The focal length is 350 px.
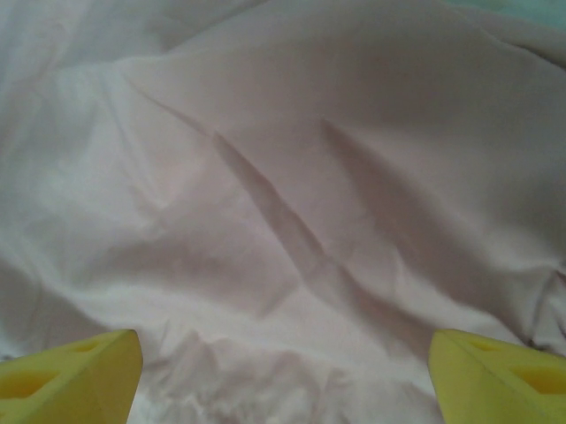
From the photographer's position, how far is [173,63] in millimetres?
205

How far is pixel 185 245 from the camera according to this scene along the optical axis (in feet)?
0.69

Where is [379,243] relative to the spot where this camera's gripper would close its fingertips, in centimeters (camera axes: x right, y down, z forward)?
(4.4, -2.2, 6.9)

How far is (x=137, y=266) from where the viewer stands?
0.23 metres

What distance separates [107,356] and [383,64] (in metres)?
0.15

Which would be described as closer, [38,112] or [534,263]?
[534,263]

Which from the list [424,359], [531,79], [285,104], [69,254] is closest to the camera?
[531,79]

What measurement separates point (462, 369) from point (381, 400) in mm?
103

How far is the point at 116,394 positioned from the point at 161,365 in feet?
0.52

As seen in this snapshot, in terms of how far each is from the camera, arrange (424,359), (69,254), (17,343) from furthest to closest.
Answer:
1. (17,343)
2. (69,254)
3. (424,359)

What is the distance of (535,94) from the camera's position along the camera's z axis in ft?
0.44

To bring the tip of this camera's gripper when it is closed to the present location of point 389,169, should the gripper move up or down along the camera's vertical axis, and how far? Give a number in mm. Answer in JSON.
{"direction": "up", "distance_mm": 57}

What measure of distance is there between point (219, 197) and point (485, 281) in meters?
0.14

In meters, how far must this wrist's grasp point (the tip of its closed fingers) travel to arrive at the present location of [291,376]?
0.10

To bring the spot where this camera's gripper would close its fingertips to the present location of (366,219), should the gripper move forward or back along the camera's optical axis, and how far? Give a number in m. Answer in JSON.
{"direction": "forward", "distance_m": 0.071}

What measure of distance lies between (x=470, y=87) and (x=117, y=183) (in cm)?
21.0

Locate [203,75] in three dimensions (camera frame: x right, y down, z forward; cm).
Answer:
(-4.5, -8.0, 19.7)

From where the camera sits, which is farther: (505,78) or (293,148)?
(293,148)

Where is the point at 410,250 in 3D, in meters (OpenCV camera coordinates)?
(0.058, 0.016, 0.156)

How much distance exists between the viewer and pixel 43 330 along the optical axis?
0.902 ft

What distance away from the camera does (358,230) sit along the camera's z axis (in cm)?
16.6

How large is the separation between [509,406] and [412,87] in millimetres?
129

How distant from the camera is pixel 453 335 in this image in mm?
85

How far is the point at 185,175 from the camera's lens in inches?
8.12

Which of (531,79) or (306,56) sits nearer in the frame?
(531,79)

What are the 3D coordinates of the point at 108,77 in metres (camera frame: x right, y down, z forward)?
(-0.116, -0.092, 0.228)

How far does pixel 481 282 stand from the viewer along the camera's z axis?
14.6 centimetres
